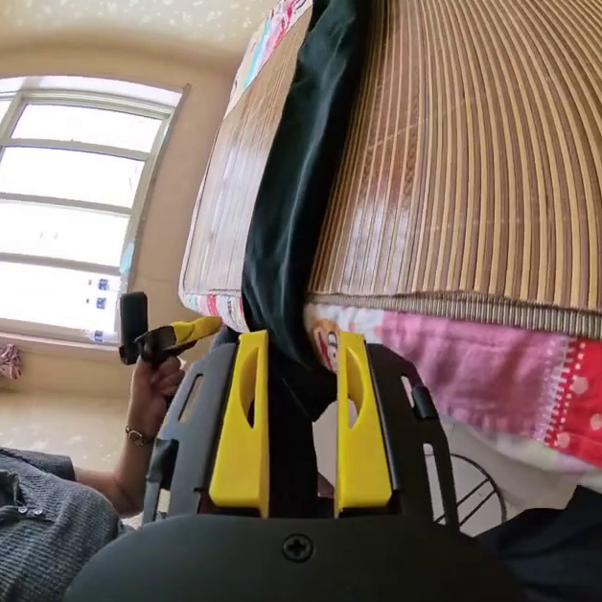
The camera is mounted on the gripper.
What's the depth to point (312, 161) (cm)? -> approximately 23.0cm
In this picture, how far from the camera is point (206, 277) (cm)? -> approximately 60.0cm
Which is nearest the camera out of point (386, 144) and point (196, 291)? -> point (386, 144)
How far away does point (535, 350) sit from the point where this was shot (cm)? -> approximately 8.1cm
Is point (498, 371) at a shallower depth than point (382, 178)? -> yep
What's the as-the-crow-flies distance from point (535, 350) to point (382, 178) (cm)? -> approximately 14.5cm
